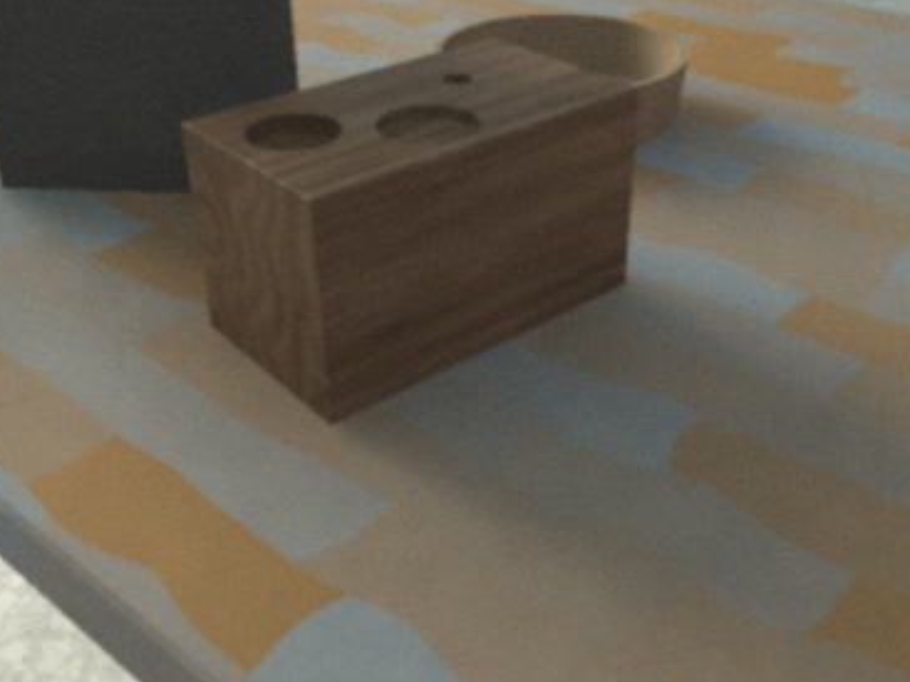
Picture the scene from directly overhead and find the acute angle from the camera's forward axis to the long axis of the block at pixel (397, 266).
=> 51 degrees
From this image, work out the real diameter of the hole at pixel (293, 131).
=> 3cm
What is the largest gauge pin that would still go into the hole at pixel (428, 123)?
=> 3cm
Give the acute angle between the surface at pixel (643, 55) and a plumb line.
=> 9 degrees
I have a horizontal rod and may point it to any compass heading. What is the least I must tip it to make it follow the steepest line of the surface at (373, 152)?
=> 1 degree
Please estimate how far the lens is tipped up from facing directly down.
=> 57 degrees
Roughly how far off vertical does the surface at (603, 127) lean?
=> 0 degrees
